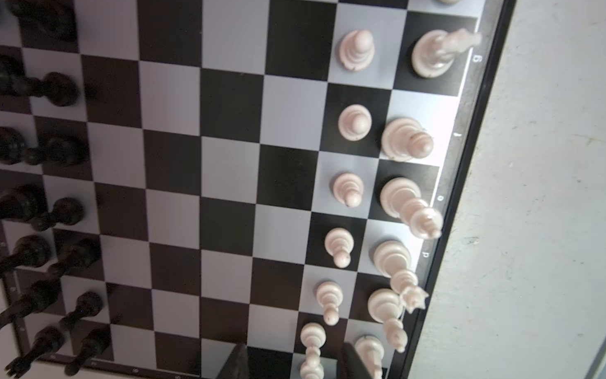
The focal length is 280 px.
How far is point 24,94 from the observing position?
4.96 inches

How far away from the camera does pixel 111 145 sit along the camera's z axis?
0.496 feet

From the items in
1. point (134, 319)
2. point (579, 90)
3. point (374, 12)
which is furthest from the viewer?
point (134, 319)

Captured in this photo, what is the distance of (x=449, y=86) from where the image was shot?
140 mm

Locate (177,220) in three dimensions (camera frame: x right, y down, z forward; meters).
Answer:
(-0.075, 0.018, 0.160)

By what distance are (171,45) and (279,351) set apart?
18.1 centimetres

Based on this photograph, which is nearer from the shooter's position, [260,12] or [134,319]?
[260,12]

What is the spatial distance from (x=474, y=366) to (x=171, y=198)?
0.768 ft

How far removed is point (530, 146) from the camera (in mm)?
162

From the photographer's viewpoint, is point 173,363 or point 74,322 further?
point 173,363

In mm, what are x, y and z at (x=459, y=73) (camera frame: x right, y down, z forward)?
(74, -51, 138)

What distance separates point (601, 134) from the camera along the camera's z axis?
0.16 metres

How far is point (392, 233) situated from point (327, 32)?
103 mm

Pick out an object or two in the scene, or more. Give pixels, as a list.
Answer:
- white pawn [312,371]

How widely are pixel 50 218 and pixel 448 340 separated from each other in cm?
26.3

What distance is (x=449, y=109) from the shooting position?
14.2 cm

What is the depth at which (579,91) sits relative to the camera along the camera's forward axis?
0.15 metres

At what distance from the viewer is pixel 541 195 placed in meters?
0.17
